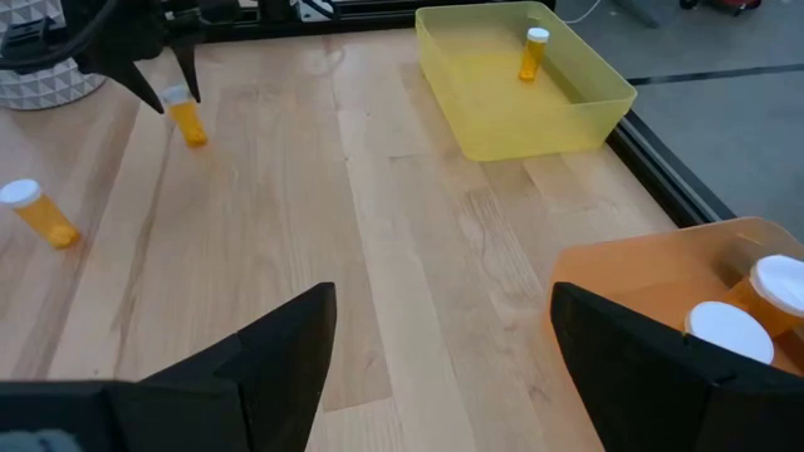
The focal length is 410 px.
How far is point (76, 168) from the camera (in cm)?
41.9
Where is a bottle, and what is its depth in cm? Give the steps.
Pixel: (23, 196)
Opposite edges: (30, 225), (50, 200)
Span in pixels = sqrt((50 - 30)^2 + (225 - 200)^2) = 32 px
Real span ≈ 2.5 cm
Depth = focal length * real span / span in pixels = 410 * 2.5 / 32 = 32.0 cm
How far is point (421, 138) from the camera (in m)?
0.466
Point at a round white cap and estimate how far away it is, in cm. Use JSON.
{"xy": [719, 322], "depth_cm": 24.9}
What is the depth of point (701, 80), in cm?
222.3
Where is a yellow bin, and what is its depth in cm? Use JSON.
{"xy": [515, 119], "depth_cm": 40.4}
